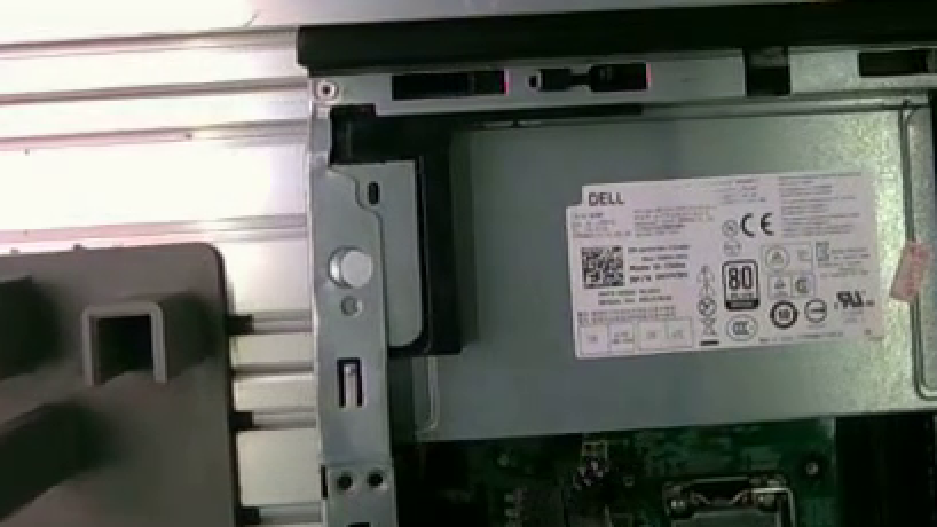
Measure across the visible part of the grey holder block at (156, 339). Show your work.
Physical span ≈ 4.8 cm
Opposite edges: (84, 344), (205, 336)
Span in the image = √((205 − 84)² + (344 − 336)²) = 121 px
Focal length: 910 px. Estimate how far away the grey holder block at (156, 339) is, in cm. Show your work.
Depth = focal length × physical span ÷ span in the image = 910 × 4.8 ÷ 121 = 36.1 cm
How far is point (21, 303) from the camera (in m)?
0.363
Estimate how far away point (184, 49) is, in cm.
38.1
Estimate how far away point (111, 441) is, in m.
0.369
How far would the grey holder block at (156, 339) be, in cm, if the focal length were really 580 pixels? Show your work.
Depth = focal length × physical span ÷ span in the image = 580 × 4.8 ÷ 121 = 23.0 cm
